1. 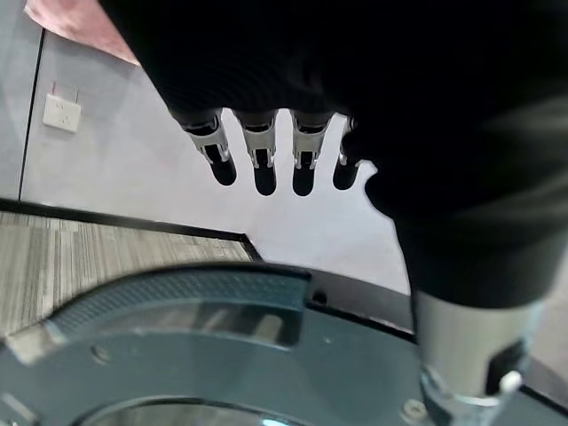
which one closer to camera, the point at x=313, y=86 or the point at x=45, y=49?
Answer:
The point at x=313, y=86 is closer to the camera.
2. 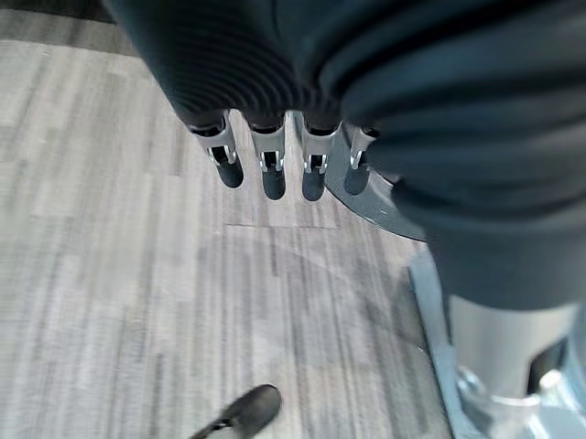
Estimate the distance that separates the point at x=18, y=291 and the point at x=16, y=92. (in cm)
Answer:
It's about 50.9cm.
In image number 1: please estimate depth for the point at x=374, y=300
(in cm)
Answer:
Depth: 10.2cm.
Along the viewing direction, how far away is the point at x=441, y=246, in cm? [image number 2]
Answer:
About 6.8cm from the camera.
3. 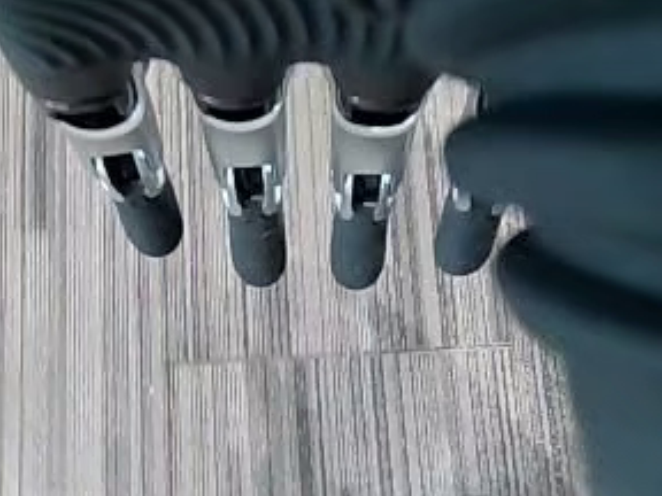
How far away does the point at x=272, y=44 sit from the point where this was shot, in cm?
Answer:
8.1cm from the camera.
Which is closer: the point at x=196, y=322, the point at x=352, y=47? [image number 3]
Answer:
That would be the point at x=352, y=47.
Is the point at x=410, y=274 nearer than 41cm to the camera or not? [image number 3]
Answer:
no
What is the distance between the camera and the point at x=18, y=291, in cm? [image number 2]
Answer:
51.6cm from the camera.
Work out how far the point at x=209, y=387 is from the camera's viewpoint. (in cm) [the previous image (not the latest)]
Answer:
Roughly 52.5cm from the viewpoint.
